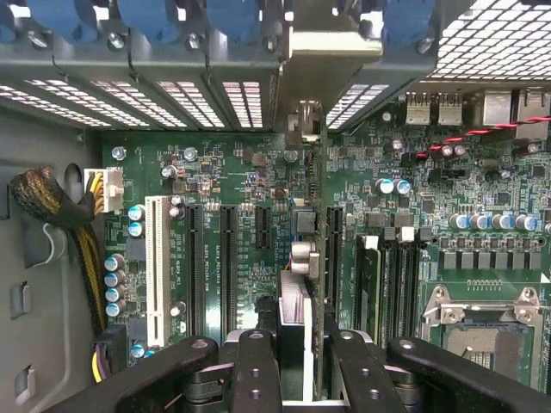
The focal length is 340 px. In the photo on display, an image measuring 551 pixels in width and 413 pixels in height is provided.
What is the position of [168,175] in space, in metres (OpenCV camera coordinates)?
(-0.059, -0.020, 0.188)

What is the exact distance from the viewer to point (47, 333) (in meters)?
0.161

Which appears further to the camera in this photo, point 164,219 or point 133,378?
point 164,219

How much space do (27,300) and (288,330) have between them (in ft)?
0.381

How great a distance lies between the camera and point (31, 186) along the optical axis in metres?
0.131

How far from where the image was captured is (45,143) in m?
0.157

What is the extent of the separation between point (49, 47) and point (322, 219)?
0.093 metres

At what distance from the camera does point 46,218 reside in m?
0.134

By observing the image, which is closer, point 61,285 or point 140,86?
point 140,86

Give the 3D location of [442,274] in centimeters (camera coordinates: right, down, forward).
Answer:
(10.2, 3.9, 20.5)

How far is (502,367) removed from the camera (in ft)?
0.684

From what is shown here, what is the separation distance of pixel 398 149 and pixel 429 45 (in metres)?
0.112

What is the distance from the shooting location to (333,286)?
0.657 ft

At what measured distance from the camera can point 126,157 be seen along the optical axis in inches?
7.73

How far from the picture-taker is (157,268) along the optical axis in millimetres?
191

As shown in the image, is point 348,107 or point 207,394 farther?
point 348,107

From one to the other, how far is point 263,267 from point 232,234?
27 millimetres
